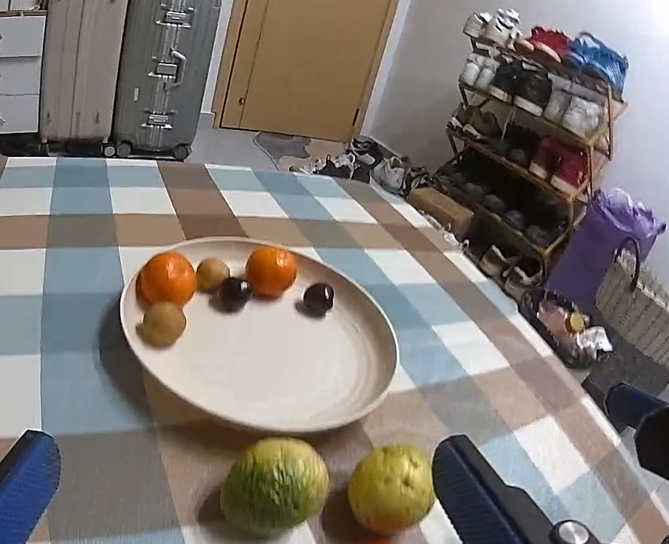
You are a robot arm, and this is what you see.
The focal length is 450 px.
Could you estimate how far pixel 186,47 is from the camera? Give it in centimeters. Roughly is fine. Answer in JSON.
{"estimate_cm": 176}

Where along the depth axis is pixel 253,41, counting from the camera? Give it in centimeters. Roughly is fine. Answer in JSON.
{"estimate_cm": 247}

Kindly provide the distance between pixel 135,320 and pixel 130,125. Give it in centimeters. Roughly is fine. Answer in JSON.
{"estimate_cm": 187}

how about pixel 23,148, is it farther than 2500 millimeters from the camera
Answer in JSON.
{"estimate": false}

